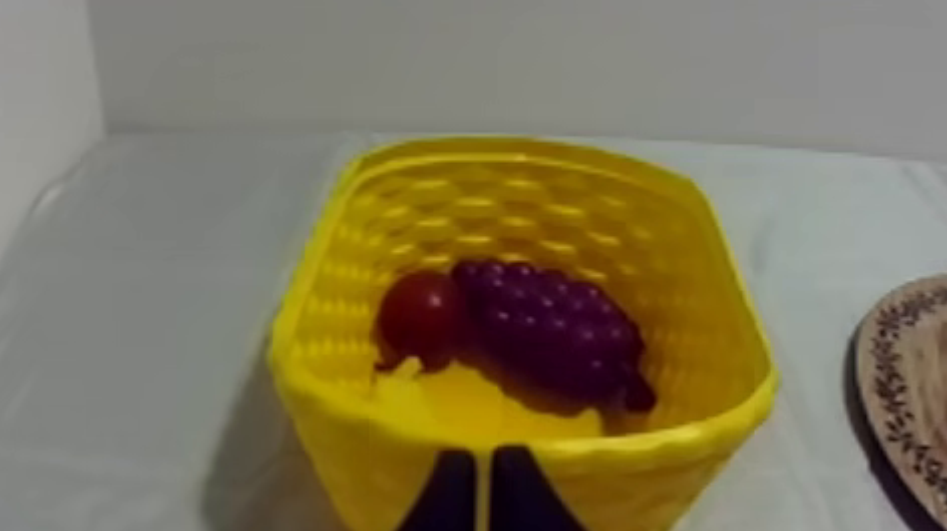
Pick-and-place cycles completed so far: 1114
For my lab report, what is the width of the small red fruit @ [420, 313], in centimetres? No need to be exact. Leave out the unit. -> 4
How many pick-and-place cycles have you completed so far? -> 1114 cycles
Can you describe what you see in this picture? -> A yellow woven-pattern basket holding a red round fruit, a bunch of purple grapes and something yellow sits on a pale surface, with part of a patterned plate at the right and my dark gripper tips at the bottom.
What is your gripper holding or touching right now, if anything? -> My gripper seems to be pinching the near rim of the yellow basket.
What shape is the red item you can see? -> It is round, like a ball.
